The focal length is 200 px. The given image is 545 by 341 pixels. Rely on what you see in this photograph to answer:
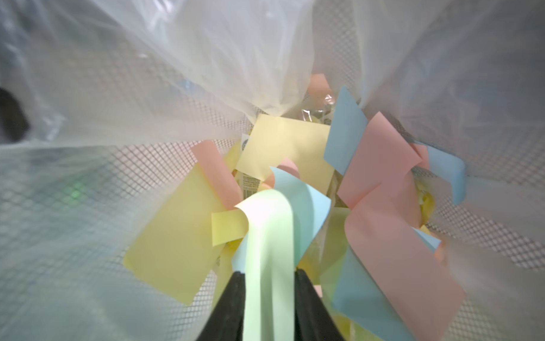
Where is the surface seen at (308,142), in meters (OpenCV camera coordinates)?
(0.025, -0.019, 0.144)

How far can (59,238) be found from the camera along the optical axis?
82mm

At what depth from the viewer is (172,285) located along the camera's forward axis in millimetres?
127

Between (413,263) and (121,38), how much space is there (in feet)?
0.585

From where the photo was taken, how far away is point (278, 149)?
15.6 cm

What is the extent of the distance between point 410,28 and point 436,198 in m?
0.144

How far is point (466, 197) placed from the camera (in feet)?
0.407

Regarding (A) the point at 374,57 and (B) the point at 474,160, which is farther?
(B) the point at 474,160

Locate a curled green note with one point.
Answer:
(270, 233)

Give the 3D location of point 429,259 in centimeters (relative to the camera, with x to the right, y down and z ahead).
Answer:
(10.0, 5.3, 13.2)

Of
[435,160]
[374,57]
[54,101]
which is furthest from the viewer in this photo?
[435,160]

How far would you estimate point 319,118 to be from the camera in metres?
0.150

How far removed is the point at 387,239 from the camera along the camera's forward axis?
0.435ft

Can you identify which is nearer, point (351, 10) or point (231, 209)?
point (351, 10)

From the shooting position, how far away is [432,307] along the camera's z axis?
0.115 meters

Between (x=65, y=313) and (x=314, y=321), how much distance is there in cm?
10.5

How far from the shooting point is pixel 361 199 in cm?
13.8

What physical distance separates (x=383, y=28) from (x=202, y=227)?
0.142 metres
